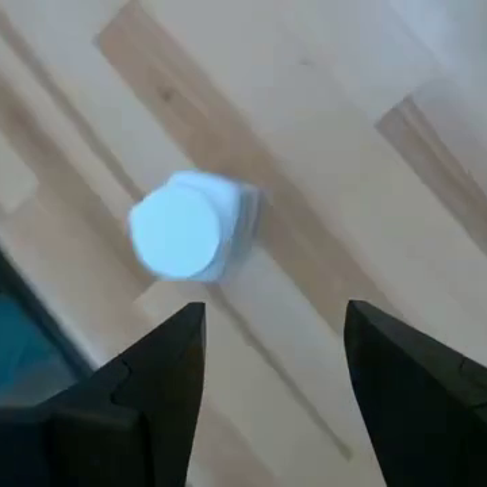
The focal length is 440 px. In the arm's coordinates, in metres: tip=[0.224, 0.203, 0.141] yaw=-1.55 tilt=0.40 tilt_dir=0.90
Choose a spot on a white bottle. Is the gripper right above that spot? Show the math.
White bottle: at (187, 229)
Spot straight below the gripper: (332, 252)
Offset right in the image: about -0.049 m
Offset up in the image: about 0.018 m
Image right, in the arm's axes = (cos(yaw), sin(yaw)) = (cos(-1.55), sin(-1.55)) = (0.021, -1.000)
Image up, in the arm's axes = (-sin(yaw), cos(yaw)) = (1.000, 0.021)
Move = offset right * image right + offset up * image up = -0.049 * (0.021, -1.000) + 0.018 * (1.000, 0.021) = (0.017, 0.049) m
Goal = tip + move = (0.224, 0.203) + (0.017, 0.049) = (0.241, 0.252) m
Length of the move = sqrt(0.017^2 + 0.049^2) = 0.052 m
Lined up (within 0.02 m)? 0.052 >= 0.02, so no
